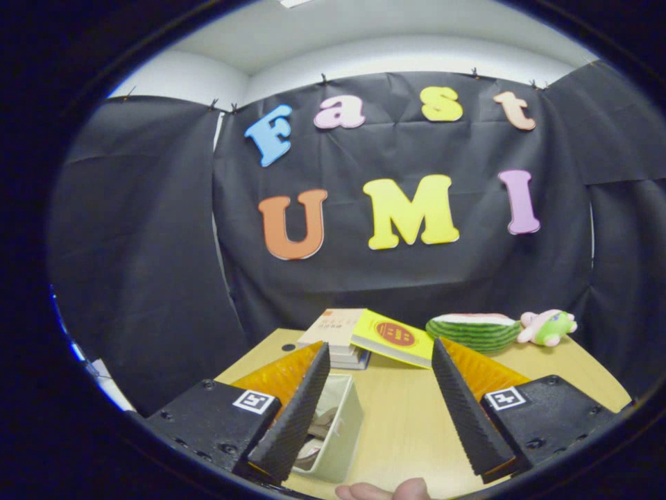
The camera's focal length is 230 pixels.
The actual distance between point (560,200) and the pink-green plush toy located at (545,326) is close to 0.67m.
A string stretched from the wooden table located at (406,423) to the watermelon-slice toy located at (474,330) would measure 0.35m.
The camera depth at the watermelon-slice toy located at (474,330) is 0.50m.
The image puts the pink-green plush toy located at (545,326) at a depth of 0.41m.
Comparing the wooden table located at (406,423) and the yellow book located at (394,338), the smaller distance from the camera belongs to the wooden table.
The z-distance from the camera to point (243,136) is 1.07m.
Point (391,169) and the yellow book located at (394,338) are 0.72m apart.
